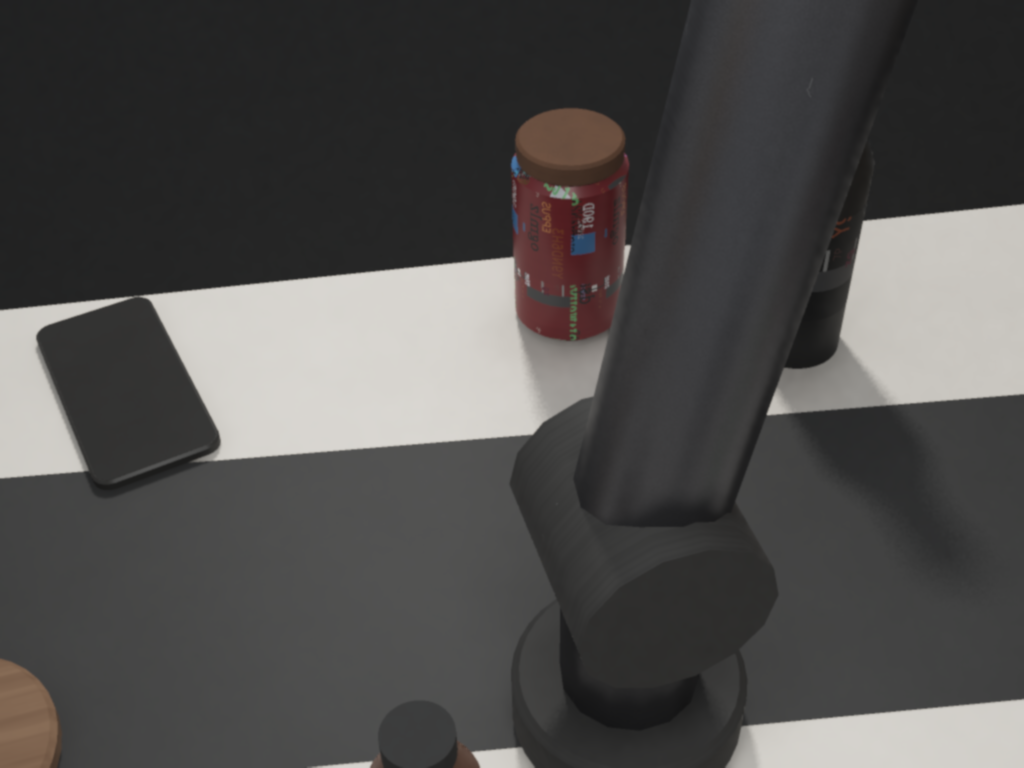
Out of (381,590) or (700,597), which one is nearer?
(700,597)

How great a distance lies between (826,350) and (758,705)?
0.859ft

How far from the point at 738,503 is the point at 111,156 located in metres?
2.06

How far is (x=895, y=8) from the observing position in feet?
1.24

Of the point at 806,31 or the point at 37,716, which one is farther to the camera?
the point at 37,716

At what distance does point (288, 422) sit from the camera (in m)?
0.81

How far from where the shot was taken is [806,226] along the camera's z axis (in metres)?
0.42

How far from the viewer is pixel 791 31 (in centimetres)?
37.8

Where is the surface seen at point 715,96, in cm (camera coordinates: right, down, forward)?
(6.2, -8.8, 40.1)

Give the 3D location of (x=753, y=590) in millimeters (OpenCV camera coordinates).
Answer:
(97, 83, 530)

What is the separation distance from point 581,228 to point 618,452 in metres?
0.31

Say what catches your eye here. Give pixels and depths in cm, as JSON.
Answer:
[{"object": "phone", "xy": [126, 393], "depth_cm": 81.6}]

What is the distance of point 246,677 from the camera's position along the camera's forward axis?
673 mm

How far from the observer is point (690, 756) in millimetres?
596

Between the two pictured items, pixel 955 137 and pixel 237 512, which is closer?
pixel 237 512

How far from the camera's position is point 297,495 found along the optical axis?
30.03 inches

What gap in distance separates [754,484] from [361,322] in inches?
11.15

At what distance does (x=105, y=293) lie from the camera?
2.23 m
